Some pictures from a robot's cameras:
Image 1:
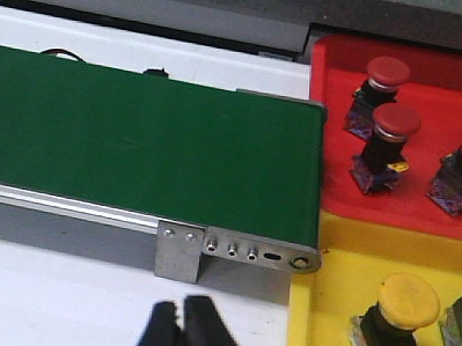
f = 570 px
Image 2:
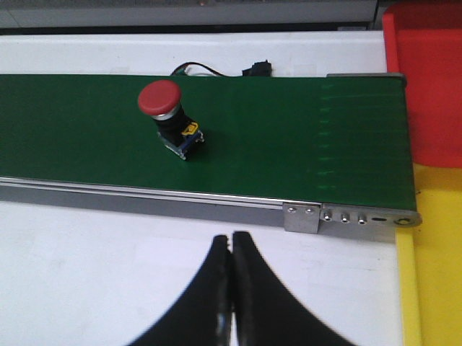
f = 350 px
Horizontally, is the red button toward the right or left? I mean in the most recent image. Left.
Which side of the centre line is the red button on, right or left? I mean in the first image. Right.
